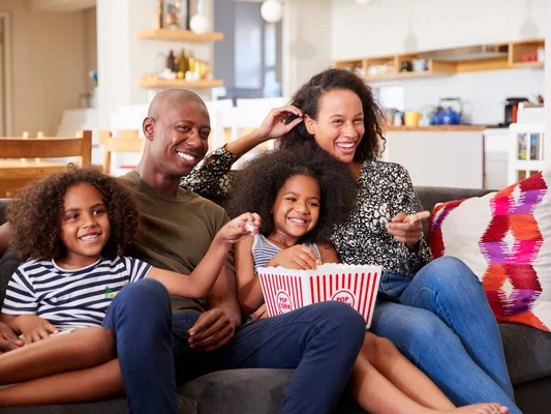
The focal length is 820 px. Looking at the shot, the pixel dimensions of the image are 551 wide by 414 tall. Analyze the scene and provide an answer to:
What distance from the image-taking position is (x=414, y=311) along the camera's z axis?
6.61 ft

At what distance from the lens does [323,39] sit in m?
9.64

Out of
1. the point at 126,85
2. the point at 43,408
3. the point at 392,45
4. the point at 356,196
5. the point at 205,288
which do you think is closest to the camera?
the point at 43,408

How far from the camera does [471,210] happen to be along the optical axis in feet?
8.44

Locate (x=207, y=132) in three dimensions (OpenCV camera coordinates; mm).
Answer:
(-188, -203, 2243)

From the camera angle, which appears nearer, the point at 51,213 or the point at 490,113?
the point at 51,213

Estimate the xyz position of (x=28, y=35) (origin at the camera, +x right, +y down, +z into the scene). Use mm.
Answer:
(-3045, -2109, 10034)

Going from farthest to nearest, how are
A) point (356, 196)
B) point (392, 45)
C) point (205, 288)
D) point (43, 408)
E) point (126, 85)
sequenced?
point (392, 45) → point (126, 85) → point (356, 196) → point (205, 288) → point (43, 408)

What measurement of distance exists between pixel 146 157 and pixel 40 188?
1.12 feet

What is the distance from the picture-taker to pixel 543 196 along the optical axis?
248 centimetres

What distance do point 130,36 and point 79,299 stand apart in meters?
5.93

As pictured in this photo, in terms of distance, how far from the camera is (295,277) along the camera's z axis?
1.84 metres

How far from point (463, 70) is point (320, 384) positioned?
732 cm

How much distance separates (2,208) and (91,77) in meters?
8.02

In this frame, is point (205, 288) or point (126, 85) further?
point (126, 85)

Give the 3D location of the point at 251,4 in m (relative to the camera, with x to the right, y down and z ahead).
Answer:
(-0.31, -2.67, 10.77)

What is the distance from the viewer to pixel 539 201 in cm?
248

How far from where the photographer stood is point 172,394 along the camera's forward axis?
63.8 inches

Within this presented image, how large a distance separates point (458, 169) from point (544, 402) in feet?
15.6

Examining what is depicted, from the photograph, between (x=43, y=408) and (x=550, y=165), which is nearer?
(x=43, y=408)

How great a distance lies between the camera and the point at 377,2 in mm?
9149

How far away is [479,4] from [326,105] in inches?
240

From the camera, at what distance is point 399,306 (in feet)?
6.81
